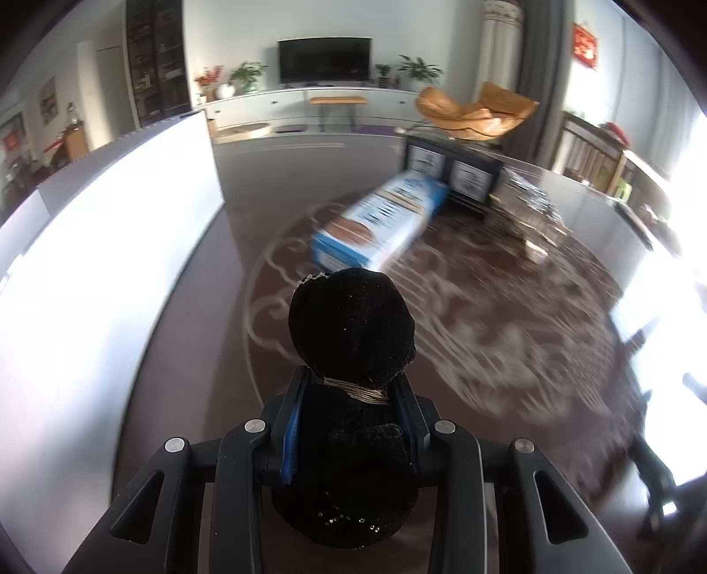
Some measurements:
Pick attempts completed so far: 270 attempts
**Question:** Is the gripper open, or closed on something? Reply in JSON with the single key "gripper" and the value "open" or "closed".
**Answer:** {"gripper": "closed"}

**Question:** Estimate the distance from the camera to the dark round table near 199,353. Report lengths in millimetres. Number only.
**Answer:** 128

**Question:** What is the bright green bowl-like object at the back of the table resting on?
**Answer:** It's orange-brown, not green.

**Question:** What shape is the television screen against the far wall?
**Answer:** The television screen is rectangular.

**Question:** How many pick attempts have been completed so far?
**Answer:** 270 attempts

